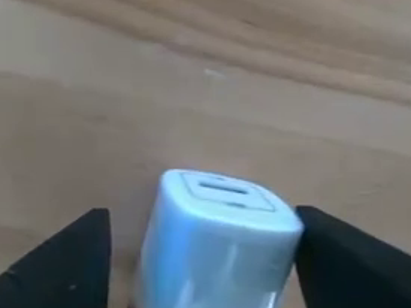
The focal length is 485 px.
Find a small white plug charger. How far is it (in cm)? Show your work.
Pixel: (211, 265)
Opposite edges: (136, 267), (279, 305)
Apparent size = sqrt((279 - 136)^2 + (305 - 267)^2) = 148 px
True size ≈ 2.9 cm
Distance = focal length * true size / apparent size = 485 * 2.9 / 148 = 9.5 cm
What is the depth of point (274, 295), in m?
0.093
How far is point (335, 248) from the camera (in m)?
0.085
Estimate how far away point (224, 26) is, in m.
0.114
